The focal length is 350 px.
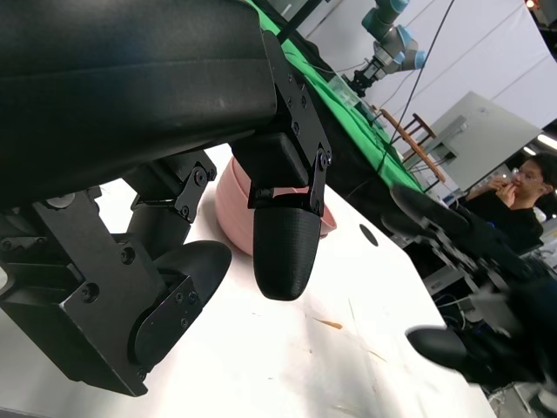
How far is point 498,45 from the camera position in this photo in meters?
2.049

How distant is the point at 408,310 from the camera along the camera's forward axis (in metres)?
0.604

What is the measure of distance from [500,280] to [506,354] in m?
0.048

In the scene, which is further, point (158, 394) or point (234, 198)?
point (234, 198)

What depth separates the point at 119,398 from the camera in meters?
0.173

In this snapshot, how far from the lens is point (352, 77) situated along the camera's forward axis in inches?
63.95

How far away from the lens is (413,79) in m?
2.009

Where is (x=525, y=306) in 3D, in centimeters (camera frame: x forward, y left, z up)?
(21.0, -14.9, -6.0)

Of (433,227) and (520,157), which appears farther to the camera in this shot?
(520,157)

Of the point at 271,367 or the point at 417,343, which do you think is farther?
the point at 271,367

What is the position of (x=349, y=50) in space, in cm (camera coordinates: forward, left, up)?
(184.6, -35.6, 85.1)

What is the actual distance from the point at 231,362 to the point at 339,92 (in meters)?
1.041

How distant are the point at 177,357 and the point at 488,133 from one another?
72.36 inches

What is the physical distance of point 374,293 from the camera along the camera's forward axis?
53.6cm

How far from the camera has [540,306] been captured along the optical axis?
0.204m

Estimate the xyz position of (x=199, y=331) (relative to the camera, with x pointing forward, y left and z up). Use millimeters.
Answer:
(238, 58, -85)

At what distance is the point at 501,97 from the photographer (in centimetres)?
218.9

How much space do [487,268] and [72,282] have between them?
0.246 metres

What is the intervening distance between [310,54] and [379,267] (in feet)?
2.944

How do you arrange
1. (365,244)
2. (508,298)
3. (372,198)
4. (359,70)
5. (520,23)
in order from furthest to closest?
(520,23), (359,70), (372,198), (365,244), (508,298)

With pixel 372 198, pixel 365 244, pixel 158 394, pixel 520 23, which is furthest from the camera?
pixel 520 23

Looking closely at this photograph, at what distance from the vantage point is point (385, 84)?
196.8cm

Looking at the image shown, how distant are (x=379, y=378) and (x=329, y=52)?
5.942 feet
